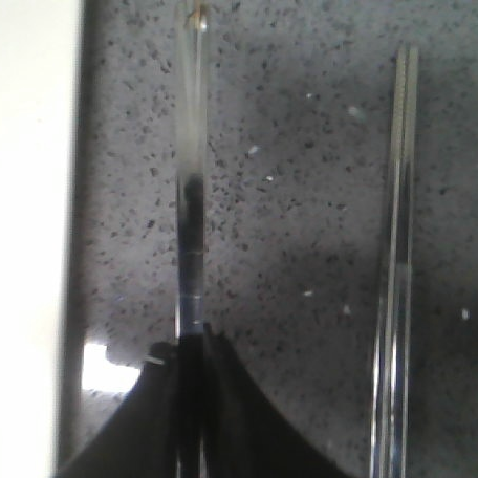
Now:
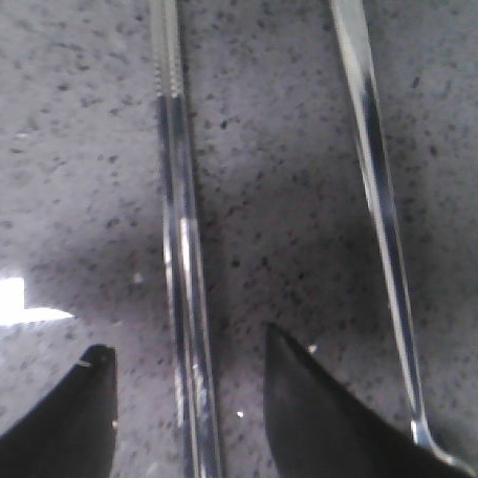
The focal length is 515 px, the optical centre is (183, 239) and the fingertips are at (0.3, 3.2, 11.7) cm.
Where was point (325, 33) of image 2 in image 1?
out of view
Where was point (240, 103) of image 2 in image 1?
[459, 175]
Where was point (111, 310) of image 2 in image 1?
[320, 334]
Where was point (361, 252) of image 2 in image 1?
out of view
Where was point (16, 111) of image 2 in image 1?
[267, 158]
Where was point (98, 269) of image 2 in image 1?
[312, 296]
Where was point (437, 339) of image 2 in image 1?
out of view
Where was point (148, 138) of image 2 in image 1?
[374, 194]
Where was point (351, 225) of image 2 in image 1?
out of view
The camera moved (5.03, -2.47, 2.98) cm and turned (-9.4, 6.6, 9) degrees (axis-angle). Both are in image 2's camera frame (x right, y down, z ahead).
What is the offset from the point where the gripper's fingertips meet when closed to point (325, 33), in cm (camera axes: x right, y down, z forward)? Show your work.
Same point in image 1: out of view, so can't triangulate
Depth ≈ 14.9 cm
Right of the camera = (x - centre x) × depth / focal length = (325 - 183) × 14.9 / 515 = 4.1 cm
Down from the camera = (y - centre y) × depth / focal length = (33 - 239) × 14.9 / 515 = -6.0 cm
Offset = (right, down, depth) - fingertips = (4.1, -6.0, 14.9) - (0.3, 3.2, 11.7) = (3.8, -9.2, 3.2) cm
Between the fingers? no
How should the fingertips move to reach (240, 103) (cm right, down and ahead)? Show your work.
Same point in image 1: (459, 175)
Lens distortion: small
With the camera's turn undone = (459, 175) rotated by (9.4, -6.6, -9) degrees = (377, 55)
Parallax in x = 377 - 240 = 137 px
Pixels from centre = 377 - 183 = 194 px
Depth = (focal length × move right - pixels from centre × move ahead) / parallax = (515 × 5.03 - 194 × 2.98) / 137 = (2590.45 - 578.12) / 137 = 2012.33 / 137 = 14.7 cm
Right of the camera = (x - centre x) × depth / focal length = (240 - 183) × 14.7 / 515 = 1.6 cm
Down from the camera = (y - centre y) × depth / focal length = (103 - 239) × 14.7 / 515 = -3.9 cm
Offset = (right, down, depth) - fingertips = (1.6, -3.9, 14.7) - (0.3, 3.2, 11.7) = (1.3, -7.1, 3.0) cm
Between the fingers? no
